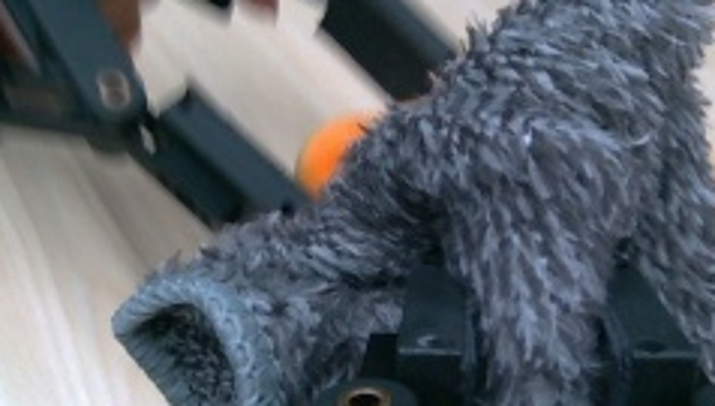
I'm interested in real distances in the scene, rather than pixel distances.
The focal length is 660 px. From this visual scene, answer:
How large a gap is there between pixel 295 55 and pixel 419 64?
0.606ft

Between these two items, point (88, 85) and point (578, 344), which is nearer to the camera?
point (578, 344)

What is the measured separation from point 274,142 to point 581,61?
0.702 feet

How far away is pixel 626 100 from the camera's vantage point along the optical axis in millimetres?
81

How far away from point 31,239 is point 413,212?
0.20 metres

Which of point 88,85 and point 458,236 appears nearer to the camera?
point 458,236

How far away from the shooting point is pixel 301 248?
0.10m

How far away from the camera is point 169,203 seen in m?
0.26

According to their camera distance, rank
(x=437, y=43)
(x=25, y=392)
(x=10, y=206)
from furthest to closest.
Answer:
(x=10, y=206) → (x=25, y=392) → (x=437, y=43)

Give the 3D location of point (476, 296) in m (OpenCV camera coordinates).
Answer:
(0.015, 0.012, 0.081)

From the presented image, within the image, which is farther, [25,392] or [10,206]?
[10,206]

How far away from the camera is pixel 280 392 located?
9.1 cm

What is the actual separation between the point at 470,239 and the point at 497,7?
1.077ft

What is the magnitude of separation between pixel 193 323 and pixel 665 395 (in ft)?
0.23

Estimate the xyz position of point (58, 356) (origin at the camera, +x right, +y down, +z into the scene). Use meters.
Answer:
(-0.090, 0.047, 0.212)

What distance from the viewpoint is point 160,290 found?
0.340 ft

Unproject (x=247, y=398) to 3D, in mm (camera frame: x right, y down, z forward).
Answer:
(-15, 27, 91)

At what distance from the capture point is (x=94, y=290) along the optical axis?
22.9 cm

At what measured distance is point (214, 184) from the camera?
12.5 cm

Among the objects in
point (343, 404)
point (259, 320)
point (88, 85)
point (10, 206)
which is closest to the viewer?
point (343, 404)

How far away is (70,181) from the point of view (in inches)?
10.43

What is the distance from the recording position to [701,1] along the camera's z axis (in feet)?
0.27
